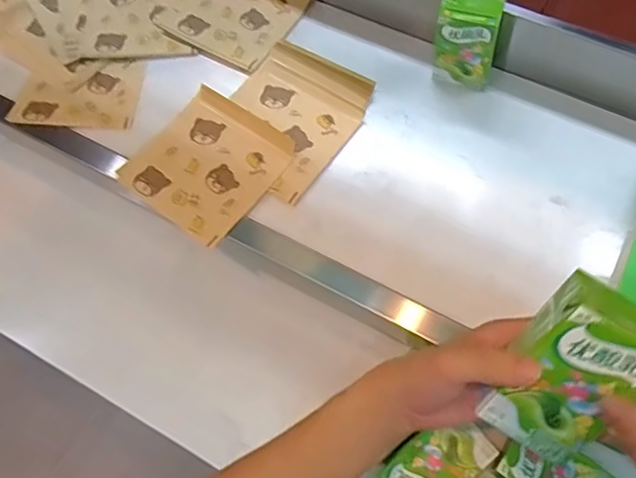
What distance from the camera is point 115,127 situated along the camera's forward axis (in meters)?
0.682

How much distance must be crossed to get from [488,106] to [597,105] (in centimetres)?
13.7

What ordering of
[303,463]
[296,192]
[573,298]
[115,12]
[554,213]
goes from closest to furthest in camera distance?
[573,298]
[303,463]
[554,213]
[296,192]
[115,12]

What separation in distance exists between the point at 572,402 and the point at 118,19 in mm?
711

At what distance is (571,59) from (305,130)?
326 mm

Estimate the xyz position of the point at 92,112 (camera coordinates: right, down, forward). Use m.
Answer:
(-0.268, -0.154, 0.704)

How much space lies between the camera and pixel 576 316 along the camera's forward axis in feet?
0.975

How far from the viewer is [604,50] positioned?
0.601m

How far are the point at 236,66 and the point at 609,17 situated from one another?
1565 millimetres

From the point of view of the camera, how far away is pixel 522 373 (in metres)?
0.318

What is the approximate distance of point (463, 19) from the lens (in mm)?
557

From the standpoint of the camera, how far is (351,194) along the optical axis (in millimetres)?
605

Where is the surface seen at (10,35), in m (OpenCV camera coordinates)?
(-0.388, -0.261, 0.752)

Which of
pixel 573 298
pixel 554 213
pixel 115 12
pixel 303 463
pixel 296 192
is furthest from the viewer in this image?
pixel 115 12

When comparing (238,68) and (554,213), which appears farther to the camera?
(238,68)

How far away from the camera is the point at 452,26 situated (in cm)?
56.3

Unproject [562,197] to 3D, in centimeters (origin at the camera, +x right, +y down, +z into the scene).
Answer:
(25.7, -4.3, 56.2)

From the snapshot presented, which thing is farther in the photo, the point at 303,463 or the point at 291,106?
the point at 291,106

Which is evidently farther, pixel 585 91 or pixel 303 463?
pixel 585 91

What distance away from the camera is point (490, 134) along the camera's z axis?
0.604 metres

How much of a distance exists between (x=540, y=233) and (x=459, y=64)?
213 millimetres

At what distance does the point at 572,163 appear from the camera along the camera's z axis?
22.35 inches

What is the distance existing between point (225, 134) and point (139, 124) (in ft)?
0.364
